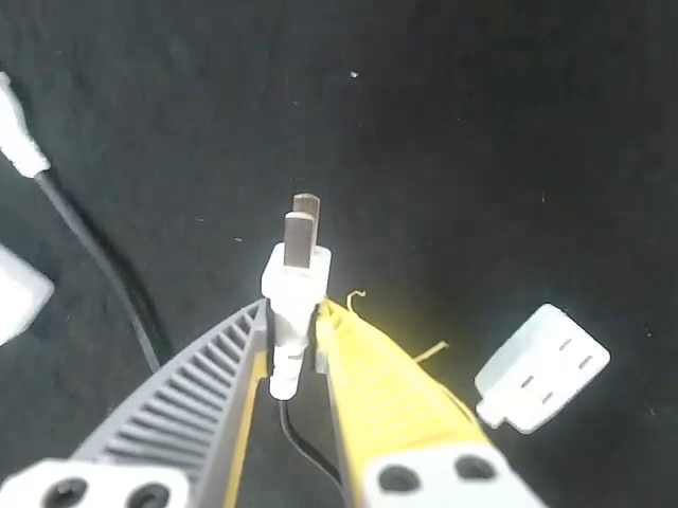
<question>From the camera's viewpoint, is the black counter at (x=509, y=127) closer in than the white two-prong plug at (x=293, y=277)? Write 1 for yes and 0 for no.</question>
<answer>0</answer>
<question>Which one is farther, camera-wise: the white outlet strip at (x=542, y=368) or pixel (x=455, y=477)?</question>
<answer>The white outlet strip at (x=542, y=368)</answer>
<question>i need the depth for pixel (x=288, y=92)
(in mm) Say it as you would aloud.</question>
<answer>One hundred ninety-nine millimetres</answer>
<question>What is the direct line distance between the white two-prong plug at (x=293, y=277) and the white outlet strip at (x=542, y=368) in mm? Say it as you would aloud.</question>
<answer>One hundred twenty-eight millimetres</answer>
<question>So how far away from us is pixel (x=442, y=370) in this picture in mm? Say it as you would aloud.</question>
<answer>Two hundred fourteen millimetres</answer>
